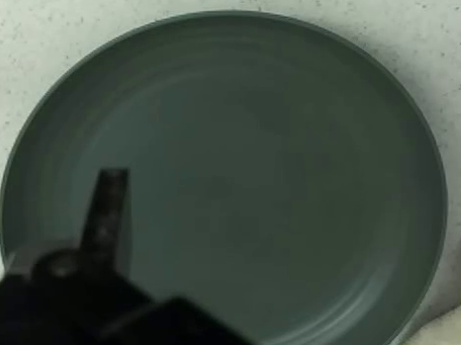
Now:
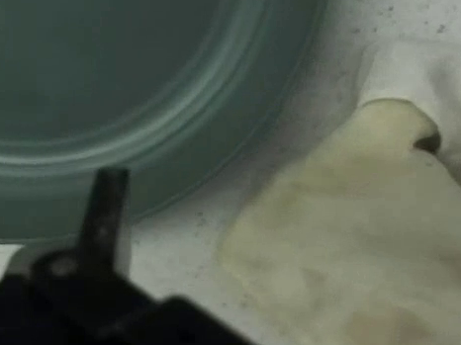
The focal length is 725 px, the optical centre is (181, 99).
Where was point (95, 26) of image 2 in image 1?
[282, 253]
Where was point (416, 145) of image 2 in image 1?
out of view
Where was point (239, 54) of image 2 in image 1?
[386, 259]
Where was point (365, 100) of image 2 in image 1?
out of view
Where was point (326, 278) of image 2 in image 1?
out of view
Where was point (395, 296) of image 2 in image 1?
out of view
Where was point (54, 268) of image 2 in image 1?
on the gripper
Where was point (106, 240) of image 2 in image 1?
on the gripper
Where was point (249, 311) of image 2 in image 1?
out of view
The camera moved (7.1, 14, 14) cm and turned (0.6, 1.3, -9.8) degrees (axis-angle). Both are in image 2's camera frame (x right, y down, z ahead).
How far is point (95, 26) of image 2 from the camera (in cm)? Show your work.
In image 1: (282, 253)
Lens distortion: small
Corrected for the turn = (282, 253) rotated by (-0.6, -1.3, 9.8) degrees = (237, 274)
Disparity in y = 274 − 26 = 248 px
Pixels from centre = 274 − 99 = 175 px
Depth = (focal length × move down − pixels from centre × move ahead) / disparity = (725 × 14 − 175 × 14) / 248 = (10150 − 2450) / 248 = 7700 / 248 = 31.0 cm
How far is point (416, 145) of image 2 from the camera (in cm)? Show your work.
In image 1: out of view, so can't triangulate
Depth ≈ 27.4 cm
